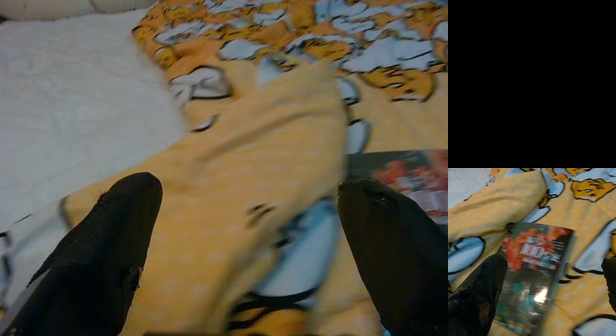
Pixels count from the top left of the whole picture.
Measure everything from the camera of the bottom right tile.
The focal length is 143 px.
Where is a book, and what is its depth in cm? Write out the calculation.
Location: (534, 279)
Endpoints: (509, 328), (544, 224)
Span in the image = √((544 − 509)² + (328 − 224)²) = 110 px
True span ≈ 19.2 cm
Distance from the camera = focal length × true span / span in the image = 143 × 19.2 / 110 = 25.0 cm
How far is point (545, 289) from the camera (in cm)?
22.5
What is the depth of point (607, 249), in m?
0.242
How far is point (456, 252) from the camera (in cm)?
26.6
